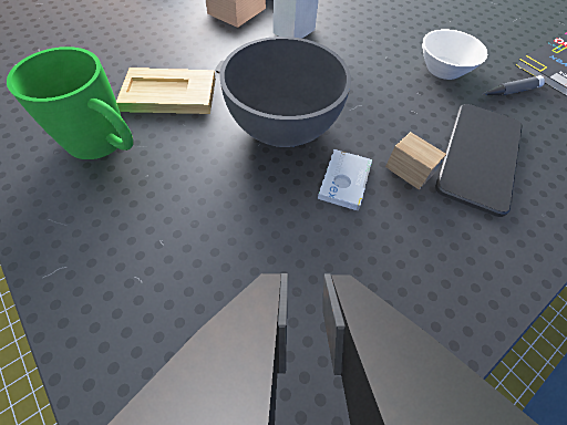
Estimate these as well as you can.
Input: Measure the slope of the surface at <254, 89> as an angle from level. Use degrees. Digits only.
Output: 57
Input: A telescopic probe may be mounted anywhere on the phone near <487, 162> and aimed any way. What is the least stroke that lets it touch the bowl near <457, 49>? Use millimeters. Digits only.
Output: 45
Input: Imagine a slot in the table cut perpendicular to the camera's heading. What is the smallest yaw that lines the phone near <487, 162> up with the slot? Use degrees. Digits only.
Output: 64
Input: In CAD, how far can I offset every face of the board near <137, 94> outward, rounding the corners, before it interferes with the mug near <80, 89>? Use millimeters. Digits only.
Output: 12
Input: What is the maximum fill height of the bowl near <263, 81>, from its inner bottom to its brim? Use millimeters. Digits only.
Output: 59
